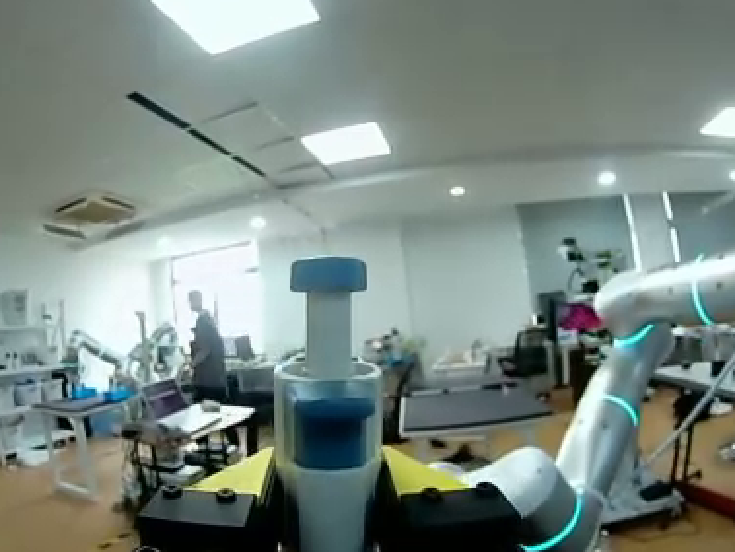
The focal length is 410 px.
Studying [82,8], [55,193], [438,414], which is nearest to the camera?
[82,8]

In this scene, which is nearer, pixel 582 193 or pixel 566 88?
pixel 566 88

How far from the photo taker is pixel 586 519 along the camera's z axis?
394 mm

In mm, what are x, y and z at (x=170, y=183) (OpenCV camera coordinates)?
(-1782, -870, 3411)

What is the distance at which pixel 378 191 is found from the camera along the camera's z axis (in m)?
4.273

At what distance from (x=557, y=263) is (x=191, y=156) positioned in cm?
446.5

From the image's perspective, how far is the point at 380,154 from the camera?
3542 millimetres

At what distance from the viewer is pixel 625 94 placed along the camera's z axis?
2.446 meters

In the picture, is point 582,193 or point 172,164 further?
point 582,193

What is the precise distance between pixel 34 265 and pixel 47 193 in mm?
1577

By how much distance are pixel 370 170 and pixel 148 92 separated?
2280 millimetres

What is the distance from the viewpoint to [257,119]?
2.605 metres

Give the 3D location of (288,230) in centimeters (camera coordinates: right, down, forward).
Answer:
(-102.1, -60.2, 532.4)

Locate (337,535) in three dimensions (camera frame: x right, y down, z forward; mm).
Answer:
(-5, 57, 78)

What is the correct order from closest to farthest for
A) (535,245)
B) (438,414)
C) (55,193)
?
(438,414), (55,193), (535,245)

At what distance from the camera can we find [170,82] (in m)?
1.956

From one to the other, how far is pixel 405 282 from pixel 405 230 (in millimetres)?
685

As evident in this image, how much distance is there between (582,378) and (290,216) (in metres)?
3.862

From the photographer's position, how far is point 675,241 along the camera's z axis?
478.1 cm

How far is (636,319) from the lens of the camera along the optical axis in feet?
1.886

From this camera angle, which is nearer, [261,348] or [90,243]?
[90,243]

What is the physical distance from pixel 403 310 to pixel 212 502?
5.205m

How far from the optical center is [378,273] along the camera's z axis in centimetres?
535.2
